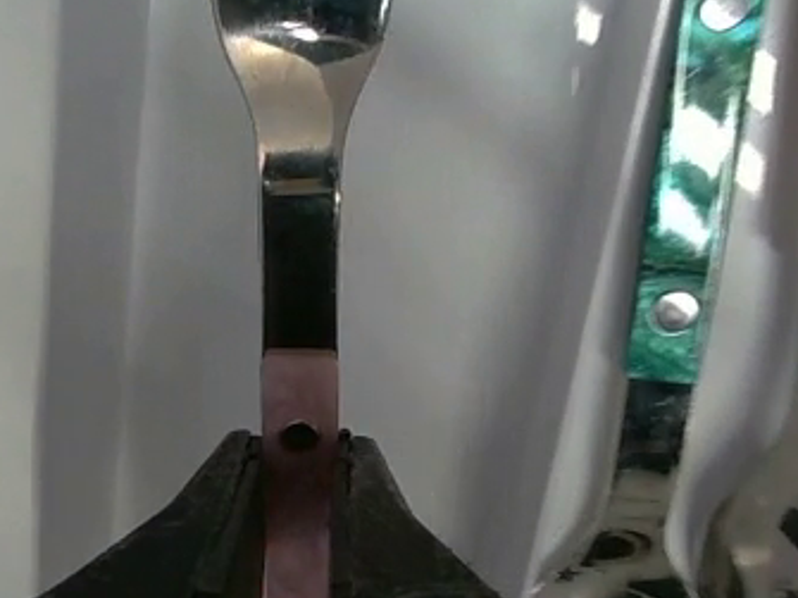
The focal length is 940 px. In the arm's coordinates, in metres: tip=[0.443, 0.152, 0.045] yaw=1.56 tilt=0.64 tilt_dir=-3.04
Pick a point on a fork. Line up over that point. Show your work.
Fork: pixel (301, 561)
Going straight down, the gripper lands at: (303, 457)
Gap right in the picture ≈ 0.001 m
Gap up in the picture ≈ -0.013 m
Picture right, in the arm's axes = (cos(yaw), sin(yaw)) = (cos(1.56), sin(1.56)) = (0.011, 1.000)
Picture up, in the arm's axes = (-sin(yaw), cos(yaw)) = (-1.000, 0.011)
Move = gap right × picture right + gap up × picture up = 0.001 × (0.011, 1.000) + (-0.013) × (-1.000, 0.011) = (0.013, 0.001) m
New position = tip + move = (0.443, 0.152) + (0.013, 0.001) = (0.456, 0.153) m
Length of the move = √(0.013² + 0.001²) = 0.013 m
Lined up already (within 0.02 m)? 0.013 < 0.02, so yes
